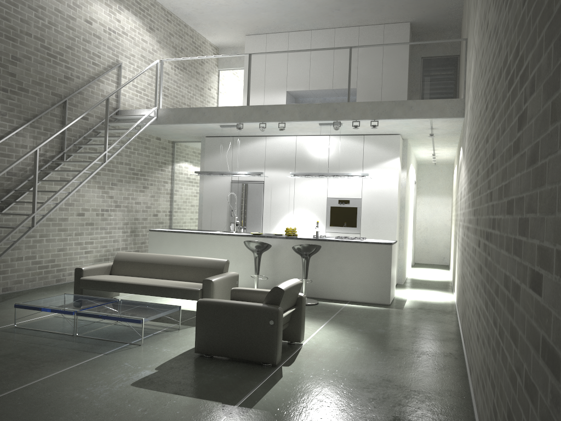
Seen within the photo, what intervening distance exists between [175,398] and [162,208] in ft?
27.0

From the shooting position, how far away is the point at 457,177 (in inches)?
388

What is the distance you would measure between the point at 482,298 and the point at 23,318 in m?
5.17

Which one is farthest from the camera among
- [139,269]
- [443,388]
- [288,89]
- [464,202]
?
[288,89]

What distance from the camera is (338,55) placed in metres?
12.0

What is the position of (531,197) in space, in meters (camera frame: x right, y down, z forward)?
(0.89, -0.05, 1.72)

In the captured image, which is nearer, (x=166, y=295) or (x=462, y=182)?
(x=166, y=295)

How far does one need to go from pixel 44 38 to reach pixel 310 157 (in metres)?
5.21

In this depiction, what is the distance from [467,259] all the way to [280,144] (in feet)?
18.0

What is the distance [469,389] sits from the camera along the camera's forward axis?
4000mm

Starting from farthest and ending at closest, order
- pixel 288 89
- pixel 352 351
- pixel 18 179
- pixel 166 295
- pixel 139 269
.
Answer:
pixel 288 89 > pixel 18 179 > pixel 139 269 > pixel 166 295 > pixel 352 351

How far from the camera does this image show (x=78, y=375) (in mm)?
3979

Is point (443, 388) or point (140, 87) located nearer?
point (443, 388)

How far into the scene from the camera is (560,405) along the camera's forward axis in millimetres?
1215

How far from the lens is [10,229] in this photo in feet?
24.3

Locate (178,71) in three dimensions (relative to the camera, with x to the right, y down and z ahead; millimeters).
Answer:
(-2491, -3386, 11846)

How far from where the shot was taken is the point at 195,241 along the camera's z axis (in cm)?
866

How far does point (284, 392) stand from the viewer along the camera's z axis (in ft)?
12.4

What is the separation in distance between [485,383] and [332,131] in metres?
7.01

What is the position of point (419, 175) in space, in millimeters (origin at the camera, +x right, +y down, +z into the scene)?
(4244, -1059, 14789)

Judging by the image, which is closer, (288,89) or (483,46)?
(483,46)

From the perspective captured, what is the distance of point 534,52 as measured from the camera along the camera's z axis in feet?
5.76

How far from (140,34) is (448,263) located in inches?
412
